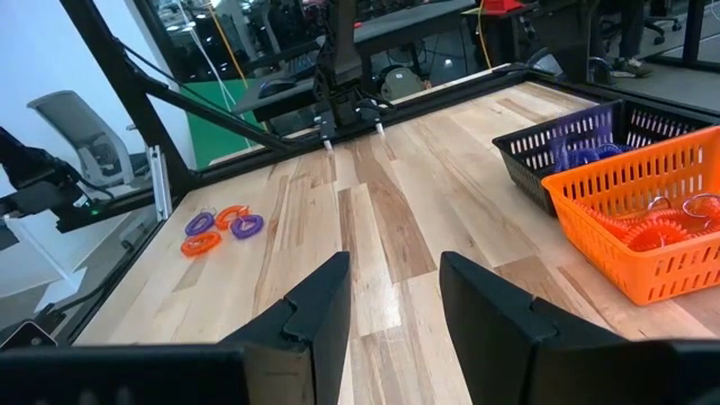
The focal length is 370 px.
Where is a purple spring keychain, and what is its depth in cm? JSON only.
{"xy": [245, 225], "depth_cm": 51.4}
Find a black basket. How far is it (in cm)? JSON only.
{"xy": [644, 124], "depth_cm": 37.3}
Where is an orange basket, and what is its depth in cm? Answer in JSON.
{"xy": [671, 169], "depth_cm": 30.4}
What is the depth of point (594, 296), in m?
0.26
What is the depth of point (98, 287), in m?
0.49
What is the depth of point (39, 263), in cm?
261.0
